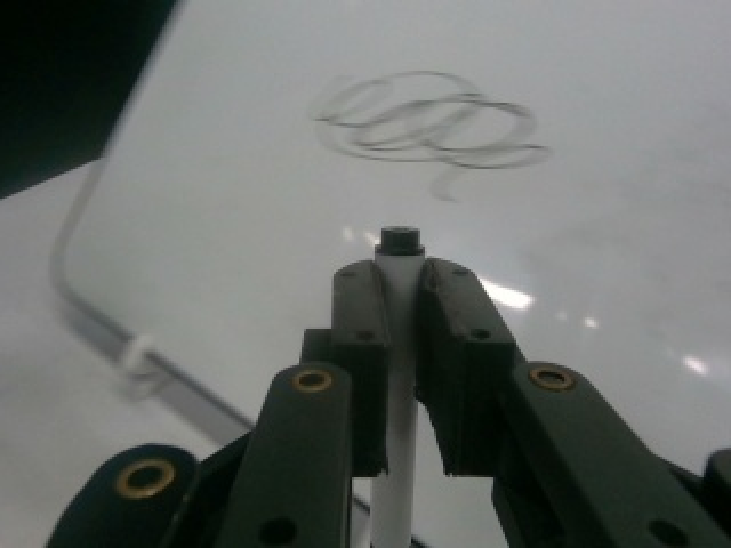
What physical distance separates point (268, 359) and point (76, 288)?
0.157m

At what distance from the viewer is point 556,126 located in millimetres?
215

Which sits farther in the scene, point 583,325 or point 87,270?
point 87,270

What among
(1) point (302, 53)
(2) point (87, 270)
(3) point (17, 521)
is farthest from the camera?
(2) point (87, 270)

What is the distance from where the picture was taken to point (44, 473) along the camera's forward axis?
25.1cm

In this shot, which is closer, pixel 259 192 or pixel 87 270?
pixel 259 192

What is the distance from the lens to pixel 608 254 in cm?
19.4

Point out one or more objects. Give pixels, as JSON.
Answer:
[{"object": "whiteboard marker", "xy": [398, 377]}]

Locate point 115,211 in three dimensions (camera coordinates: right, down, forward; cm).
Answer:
(-16.1, -4.0, 31.5)

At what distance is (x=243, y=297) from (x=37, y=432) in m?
0.141

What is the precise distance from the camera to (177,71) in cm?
32.8

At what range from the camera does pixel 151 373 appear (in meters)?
0.289

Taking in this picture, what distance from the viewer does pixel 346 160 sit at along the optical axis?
25.4cm

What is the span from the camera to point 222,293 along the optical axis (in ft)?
0.863

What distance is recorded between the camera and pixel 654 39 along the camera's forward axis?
0.682ft

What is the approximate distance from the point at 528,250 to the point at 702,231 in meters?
0.061

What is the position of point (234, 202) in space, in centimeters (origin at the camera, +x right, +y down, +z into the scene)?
(-7.4, -4.0, 27.6)

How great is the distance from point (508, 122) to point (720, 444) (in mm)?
148
